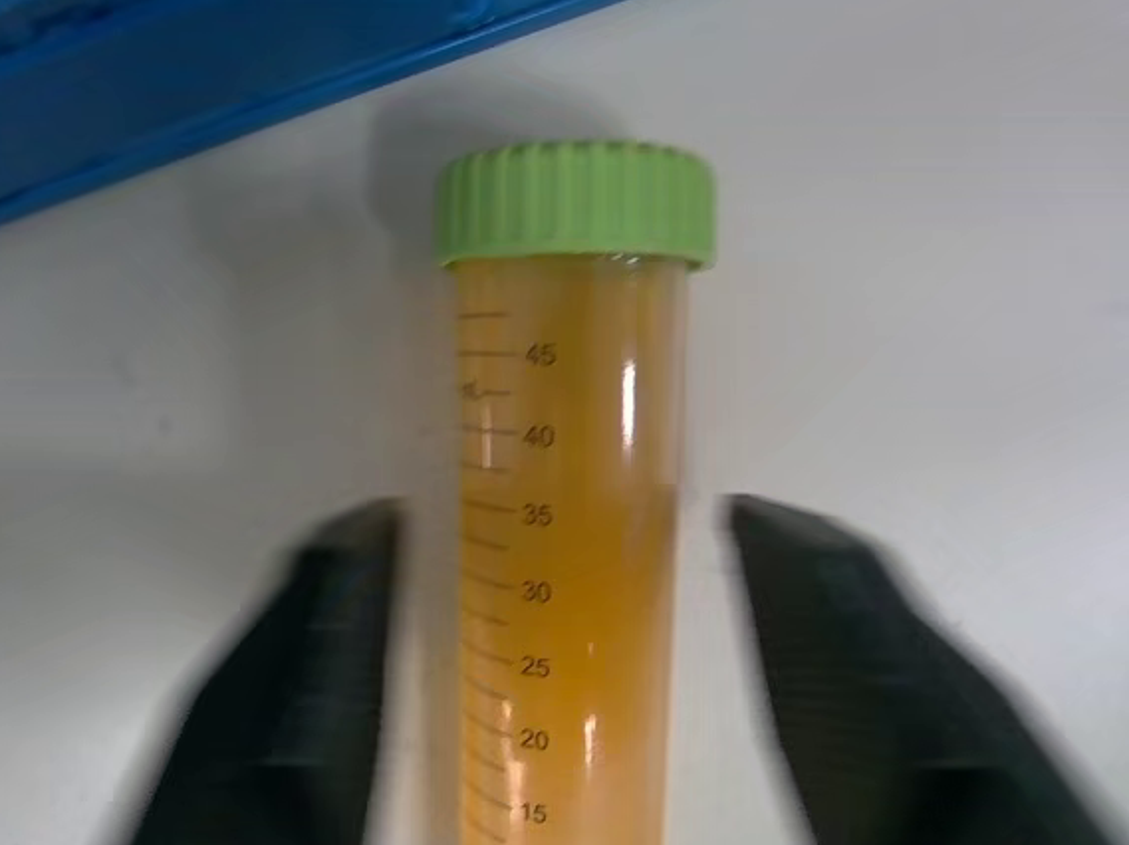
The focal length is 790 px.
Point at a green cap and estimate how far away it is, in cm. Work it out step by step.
Location: (530, 199)
Endpoints: (439, 202), (713, 204)
Size in pixels = √((713 - 439)² + (204 - 202)²) = 274 px
Physical size ≈ 3.4 cm
Distance = focal length · physical size / size in pixels = 790 · 3.4 / 274 = 9.8 cm
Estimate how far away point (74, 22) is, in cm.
7.1
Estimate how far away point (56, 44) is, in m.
0.072
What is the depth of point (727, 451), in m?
0.118
